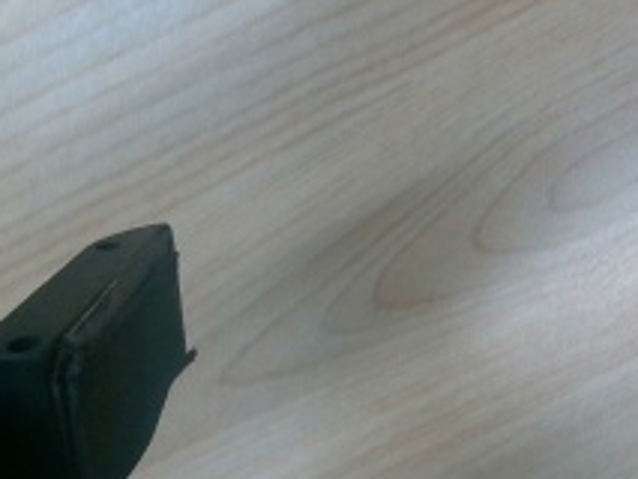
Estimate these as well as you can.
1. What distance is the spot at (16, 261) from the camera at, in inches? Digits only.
6.9
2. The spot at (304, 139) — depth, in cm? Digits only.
16.7
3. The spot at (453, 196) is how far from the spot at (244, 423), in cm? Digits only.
8.2
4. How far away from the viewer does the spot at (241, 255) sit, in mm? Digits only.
170
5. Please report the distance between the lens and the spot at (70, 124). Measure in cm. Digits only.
17.2
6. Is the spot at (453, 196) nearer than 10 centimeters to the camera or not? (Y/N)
N
